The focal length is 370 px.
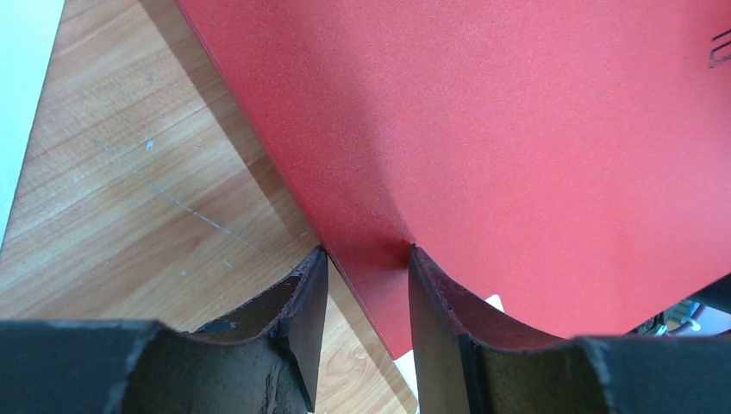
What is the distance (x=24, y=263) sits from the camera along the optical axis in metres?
0.105

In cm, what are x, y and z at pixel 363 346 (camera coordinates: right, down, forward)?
(-0.4, 6.6, 18.2)

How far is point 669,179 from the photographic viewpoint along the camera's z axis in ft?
0.588

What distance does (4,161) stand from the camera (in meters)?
0.098

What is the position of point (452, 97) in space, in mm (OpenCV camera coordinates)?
(29, -41, 135)

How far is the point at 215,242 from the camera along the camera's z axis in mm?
133

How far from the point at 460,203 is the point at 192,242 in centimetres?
10.1

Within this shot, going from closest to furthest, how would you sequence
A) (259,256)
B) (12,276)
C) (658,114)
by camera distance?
(12,276)
(259,256)
(658,114)

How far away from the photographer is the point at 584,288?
189mm

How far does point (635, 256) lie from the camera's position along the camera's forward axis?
193 millimetres

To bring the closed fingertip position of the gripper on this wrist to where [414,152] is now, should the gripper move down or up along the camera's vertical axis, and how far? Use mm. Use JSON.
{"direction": "up", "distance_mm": 39}

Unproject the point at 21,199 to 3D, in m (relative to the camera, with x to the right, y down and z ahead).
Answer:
(-0.097, -0.003, 0.102)

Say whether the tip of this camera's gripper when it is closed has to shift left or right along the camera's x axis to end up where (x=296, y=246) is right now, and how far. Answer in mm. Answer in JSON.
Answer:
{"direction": "left", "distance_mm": 29}

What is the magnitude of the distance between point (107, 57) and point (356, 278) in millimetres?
108

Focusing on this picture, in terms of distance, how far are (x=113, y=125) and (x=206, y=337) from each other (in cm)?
8.2

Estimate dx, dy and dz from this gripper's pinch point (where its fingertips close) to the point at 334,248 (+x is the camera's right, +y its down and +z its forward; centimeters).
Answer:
(-1.3, -0.3, -0.8)

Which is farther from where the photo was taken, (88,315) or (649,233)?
(649,233)

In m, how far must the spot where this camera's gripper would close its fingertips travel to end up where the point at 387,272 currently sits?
0.011

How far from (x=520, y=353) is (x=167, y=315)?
0.126 metres

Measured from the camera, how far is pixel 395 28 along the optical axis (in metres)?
0.121

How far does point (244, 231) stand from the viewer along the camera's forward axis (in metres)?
0.137

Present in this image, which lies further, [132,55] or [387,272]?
[387,272]

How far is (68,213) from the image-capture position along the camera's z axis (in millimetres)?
108

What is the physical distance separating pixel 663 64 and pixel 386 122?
12.8 cm

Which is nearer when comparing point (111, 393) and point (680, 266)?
point (111, 393)

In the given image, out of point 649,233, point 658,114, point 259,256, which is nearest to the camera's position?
point 259,256

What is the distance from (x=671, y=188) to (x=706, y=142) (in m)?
0.027
